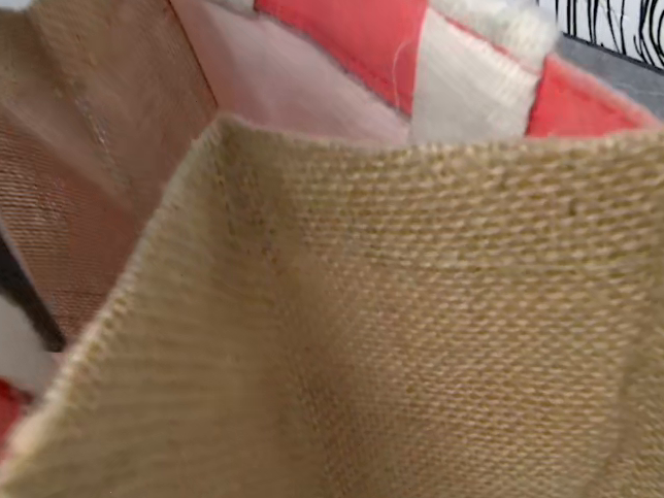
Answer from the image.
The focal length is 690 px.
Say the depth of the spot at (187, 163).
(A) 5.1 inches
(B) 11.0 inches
(A) 5.1 inches
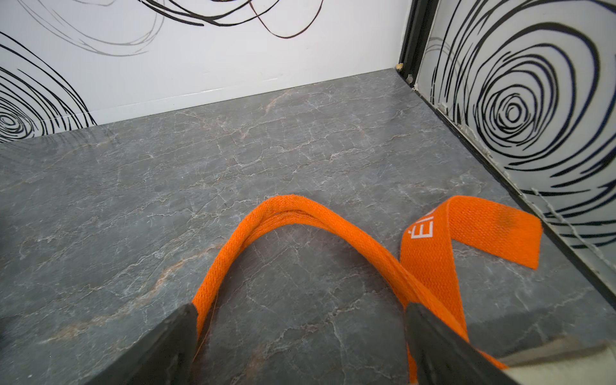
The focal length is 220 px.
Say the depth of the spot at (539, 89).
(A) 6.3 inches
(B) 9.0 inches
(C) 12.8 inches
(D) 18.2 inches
(B) 9.0 inches
